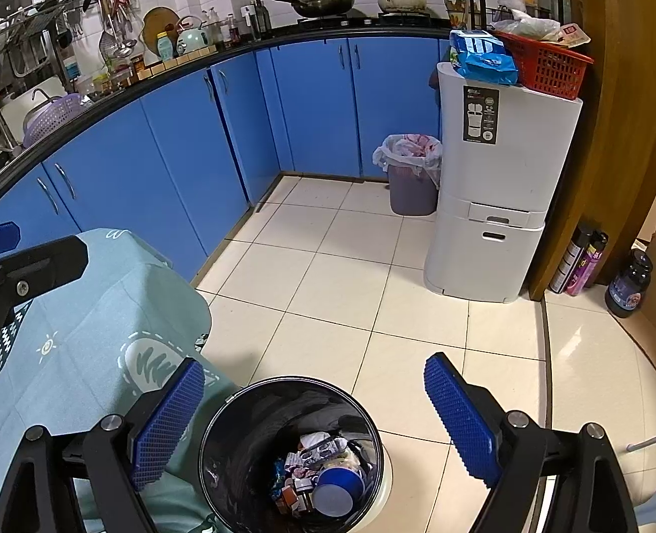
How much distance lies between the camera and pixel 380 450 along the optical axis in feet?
0.95

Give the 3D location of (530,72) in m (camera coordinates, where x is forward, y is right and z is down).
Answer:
(0.433, 0.418, -0.397)

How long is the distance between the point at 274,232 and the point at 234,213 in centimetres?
20.4

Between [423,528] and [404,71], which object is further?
[404,71]

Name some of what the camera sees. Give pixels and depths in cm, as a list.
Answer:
- black bin (292, 465): 46.3 cm
- teal-draped table (114, 335): 26.5 cm
- blue cup (337, 490): 39.2 cm

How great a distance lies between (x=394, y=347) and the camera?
88.4cm

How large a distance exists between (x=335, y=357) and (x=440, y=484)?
0.48 metres

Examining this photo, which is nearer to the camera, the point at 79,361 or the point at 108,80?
the point at 79,361

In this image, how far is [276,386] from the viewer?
37.4 cm

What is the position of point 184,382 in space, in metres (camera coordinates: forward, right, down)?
(0.092, -0.049, 0.039)

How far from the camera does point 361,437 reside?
0.47 metres

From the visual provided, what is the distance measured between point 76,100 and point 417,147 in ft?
4.23

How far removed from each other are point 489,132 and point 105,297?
77.0cm

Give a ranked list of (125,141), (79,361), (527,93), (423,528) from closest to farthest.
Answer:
1. (79,361)
2. (527,93)
3. (423,528)
4. (125,141)

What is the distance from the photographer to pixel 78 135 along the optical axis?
552 mm

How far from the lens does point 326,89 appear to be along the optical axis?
48.38 inches

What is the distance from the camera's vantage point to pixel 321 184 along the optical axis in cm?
158.0

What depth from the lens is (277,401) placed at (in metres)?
0.41
